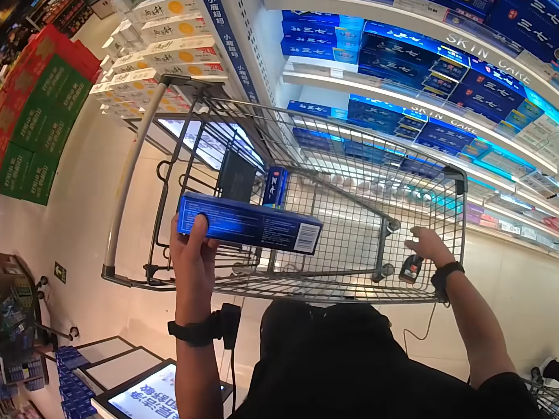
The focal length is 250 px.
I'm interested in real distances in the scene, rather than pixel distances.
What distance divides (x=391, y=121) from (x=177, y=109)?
67.1cm

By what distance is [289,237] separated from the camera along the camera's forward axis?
1.132ft

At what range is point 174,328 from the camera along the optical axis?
1.011ft

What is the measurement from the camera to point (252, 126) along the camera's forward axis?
74.4 cm

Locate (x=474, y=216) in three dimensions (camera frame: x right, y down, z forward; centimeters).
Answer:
(105.0, 2.1, 105.2)

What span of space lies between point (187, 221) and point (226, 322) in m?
0.16

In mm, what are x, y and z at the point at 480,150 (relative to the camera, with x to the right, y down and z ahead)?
(615, -200, 578)

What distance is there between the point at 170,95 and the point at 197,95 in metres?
0.16

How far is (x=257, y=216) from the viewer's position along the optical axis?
33.5 cm

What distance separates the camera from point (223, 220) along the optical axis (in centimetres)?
33.0

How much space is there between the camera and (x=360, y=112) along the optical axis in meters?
0.66

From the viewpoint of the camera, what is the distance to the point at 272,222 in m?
0.34

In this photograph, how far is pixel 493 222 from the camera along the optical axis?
99.2 cm

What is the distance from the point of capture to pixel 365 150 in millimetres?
896

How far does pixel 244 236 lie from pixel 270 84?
43.8cm

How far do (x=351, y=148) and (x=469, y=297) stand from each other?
0.72 metres

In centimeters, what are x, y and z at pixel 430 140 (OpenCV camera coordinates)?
(46.4, -22.9, 66.2)
